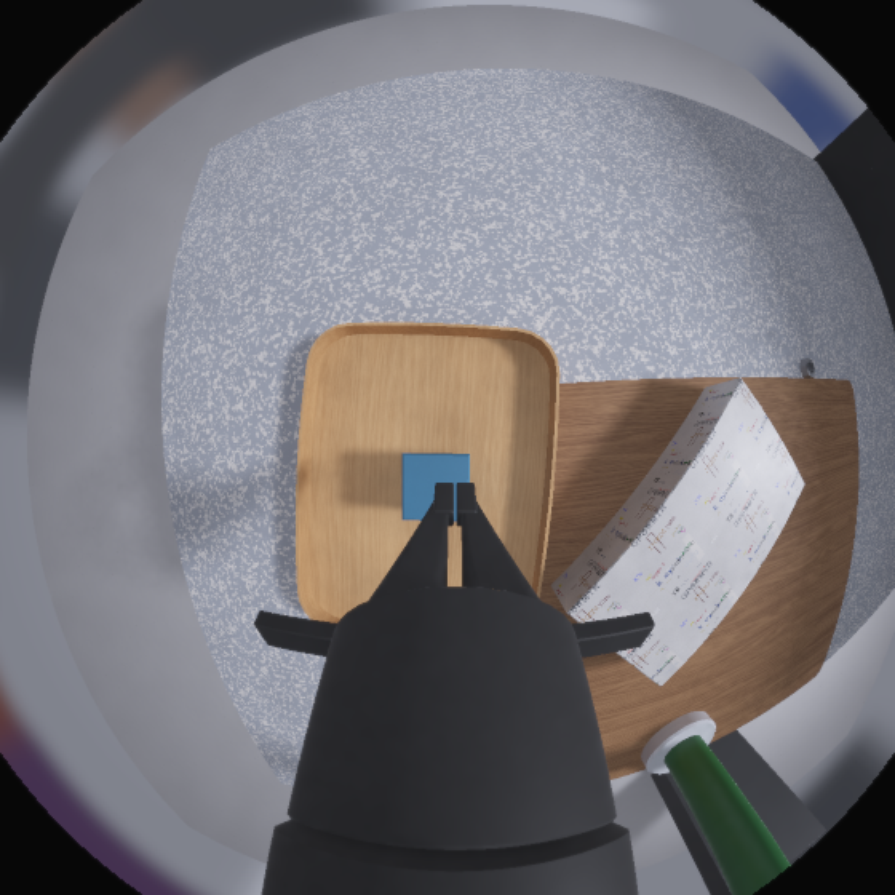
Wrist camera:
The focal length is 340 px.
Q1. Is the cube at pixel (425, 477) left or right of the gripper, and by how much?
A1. 1.6 cm to the left

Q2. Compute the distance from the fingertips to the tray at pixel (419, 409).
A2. 9.6 cm

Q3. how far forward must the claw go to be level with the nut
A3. 9.5 cm

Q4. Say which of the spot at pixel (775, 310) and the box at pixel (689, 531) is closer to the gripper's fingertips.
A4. the box at pixel (689, 531)

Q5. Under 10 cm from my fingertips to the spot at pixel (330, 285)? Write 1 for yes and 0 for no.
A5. 0

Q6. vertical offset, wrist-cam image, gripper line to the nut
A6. 6.9 cm up

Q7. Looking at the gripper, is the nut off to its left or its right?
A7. right

